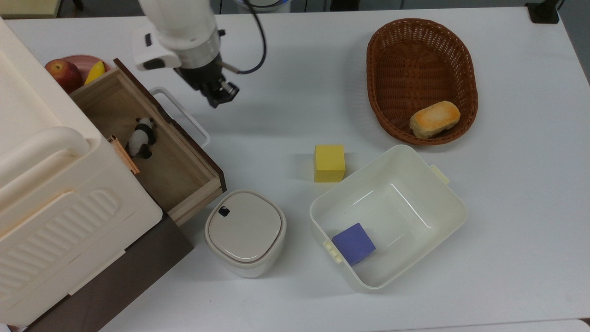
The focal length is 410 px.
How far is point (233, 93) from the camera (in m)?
0.708
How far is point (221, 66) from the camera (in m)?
0.672
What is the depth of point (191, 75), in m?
0.646
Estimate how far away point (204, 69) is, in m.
0.637
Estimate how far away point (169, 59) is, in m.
0.593
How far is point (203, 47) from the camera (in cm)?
58.2
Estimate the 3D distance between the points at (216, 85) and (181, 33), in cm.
15.2
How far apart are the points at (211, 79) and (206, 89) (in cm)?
4.2
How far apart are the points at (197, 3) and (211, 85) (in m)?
0.202
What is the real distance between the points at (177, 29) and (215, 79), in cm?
14.7
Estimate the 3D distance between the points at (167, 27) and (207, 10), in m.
0.058
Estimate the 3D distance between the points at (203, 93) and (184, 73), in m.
0.112
